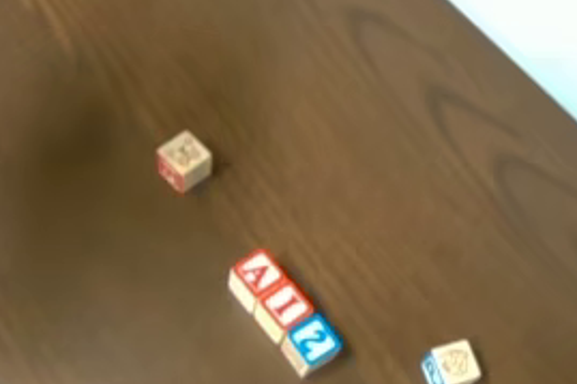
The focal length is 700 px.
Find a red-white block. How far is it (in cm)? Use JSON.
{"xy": [258, 273], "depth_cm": 50.4}
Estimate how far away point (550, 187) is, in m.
0.63
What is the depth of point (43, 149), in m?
0.54
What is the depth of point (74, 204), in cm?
53.0
